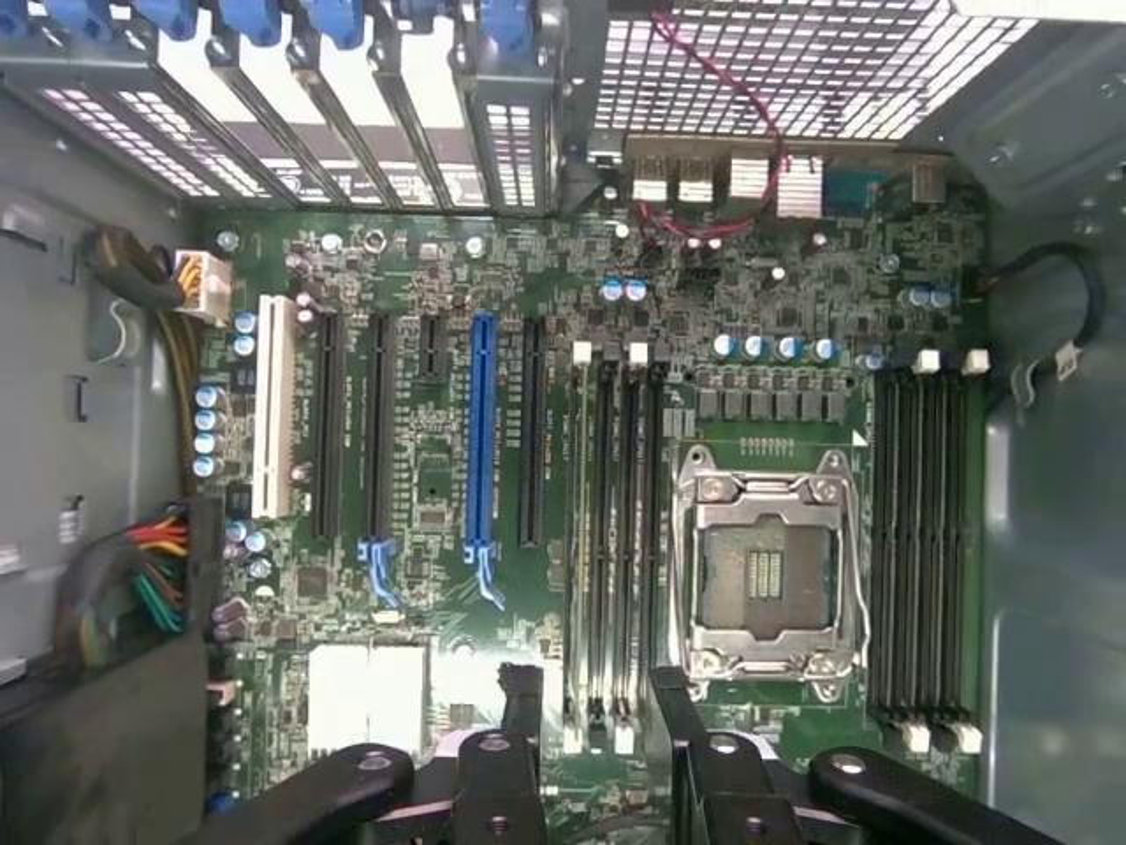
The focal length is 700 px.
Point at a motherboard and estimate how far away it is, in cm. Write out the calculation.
Location: (592, 448)
Endpoints: (229, 523), (978, 497)
Span in pixels = √((978 − 229)² + (523 − 497)²) = 749 px
Physical span ≈ 30.4 cm
Depth = focal length × physical span / span in pixels = 700 × 30.4 / 749 = 28.4 cm
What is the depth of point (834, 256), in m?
0.285
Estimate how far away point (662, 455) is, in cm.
28.1
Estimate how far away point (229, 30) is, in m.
0.170
